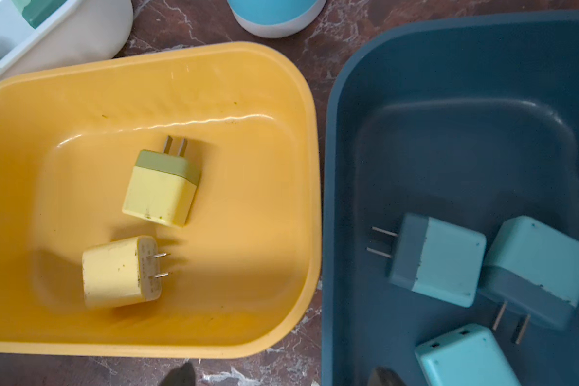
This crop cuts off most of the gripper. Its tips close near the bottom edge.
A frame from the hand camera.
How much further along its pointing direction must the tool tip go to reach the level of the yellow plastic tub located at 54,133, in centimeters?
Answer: roughly 19.6 cm
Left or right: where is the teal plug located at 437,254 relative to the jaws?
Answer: right
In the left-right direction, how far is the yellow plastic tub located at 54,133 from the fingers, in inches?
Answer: left by 7.3 in
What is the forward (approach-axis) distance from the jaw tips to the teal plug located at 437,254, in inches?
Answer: roughly 3.6 in
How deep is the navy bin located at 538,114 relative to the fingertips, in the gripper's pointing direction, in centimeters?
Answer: roughly 15.0 cm
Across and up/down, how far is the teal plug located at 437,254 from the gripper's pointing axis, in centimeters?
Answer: right by 8.9 cm, down by 2.4 cm
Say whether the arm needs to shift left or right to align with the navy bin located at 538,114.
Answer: right
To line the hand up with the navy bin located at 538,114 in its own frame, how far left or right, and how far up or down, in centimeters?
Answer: right by 16.6 cm, up by 3.7 cm
